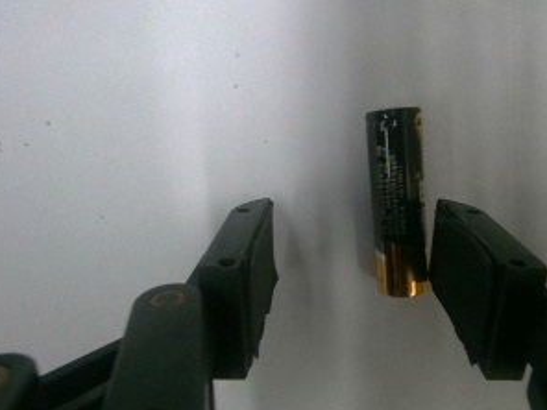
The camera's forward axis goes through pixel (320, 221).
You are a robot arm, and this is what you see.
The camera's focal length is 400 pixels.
What would the coordinates of the smooth black-and-gold battery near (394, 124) be in the camera's reference frame (x right, y down, z forward), in centimetres? (1.8, -2.4, 9.8)
